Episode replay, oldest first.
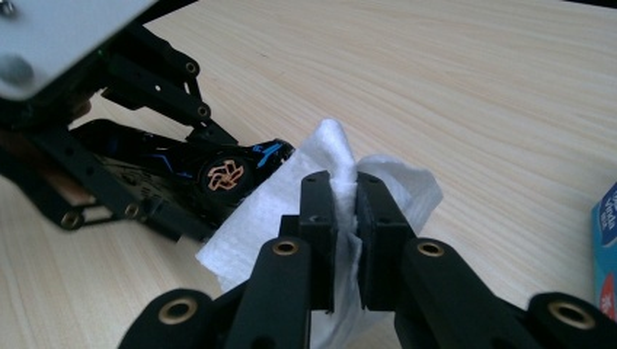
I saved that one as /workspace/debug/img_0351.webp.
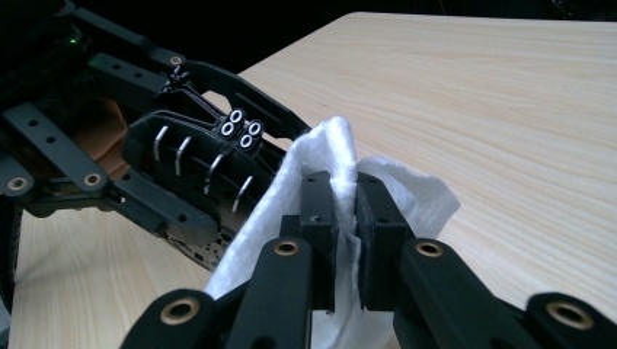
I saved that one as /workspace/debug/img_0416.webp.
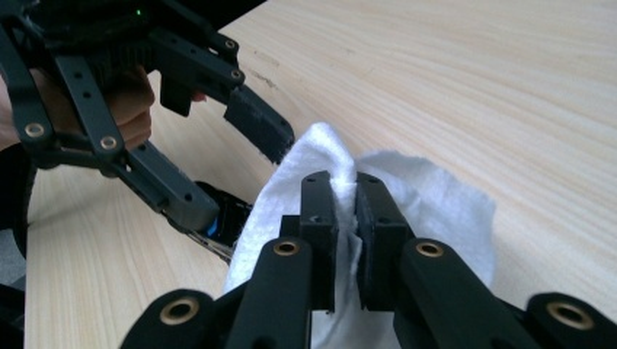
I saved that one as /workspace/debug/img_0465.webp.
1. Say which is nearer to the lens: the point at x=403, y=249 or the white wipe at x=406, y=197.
point at x=403, y=249
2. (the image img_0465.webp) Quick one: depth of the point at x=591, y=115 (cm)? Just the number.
19.3
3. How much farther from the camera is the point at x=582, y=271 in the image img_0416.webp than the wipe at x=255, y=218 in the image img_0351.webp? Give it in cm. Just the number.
6.5
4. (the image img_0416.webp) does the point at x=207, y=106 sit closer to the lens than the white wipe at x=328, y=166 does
No.
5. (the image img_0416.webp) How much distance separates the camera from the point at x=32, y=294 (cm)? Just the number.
26.8
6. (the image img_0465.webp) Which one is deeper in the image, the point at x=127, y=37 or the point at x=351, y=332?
point at x=127, y=37
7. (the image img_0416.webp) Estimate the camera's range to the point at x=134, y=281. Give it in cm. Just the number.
24.6
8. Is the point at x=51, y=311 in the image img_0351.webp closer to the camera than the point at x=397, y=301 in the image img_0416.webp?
No.
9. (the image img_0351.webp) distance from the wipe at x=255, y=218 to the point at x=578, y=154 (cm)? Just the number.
21.3
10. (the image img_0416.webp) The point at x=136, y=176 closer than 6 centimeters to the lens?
No.
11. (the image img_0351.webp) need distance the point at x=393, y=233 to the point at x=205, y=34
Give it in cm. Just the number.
40.1
